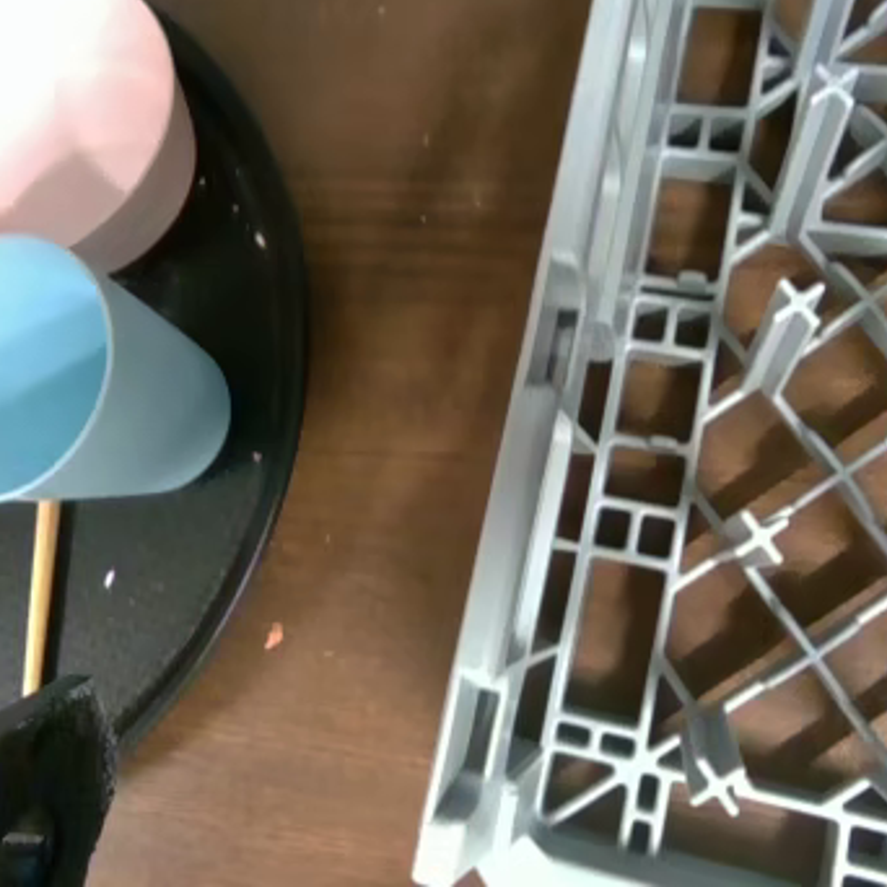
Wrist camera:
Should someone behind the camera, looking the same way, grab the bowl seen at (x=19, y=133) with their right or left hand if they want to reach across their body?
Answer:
right
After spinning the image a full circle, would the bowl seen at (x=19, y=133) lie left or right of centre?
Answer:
left
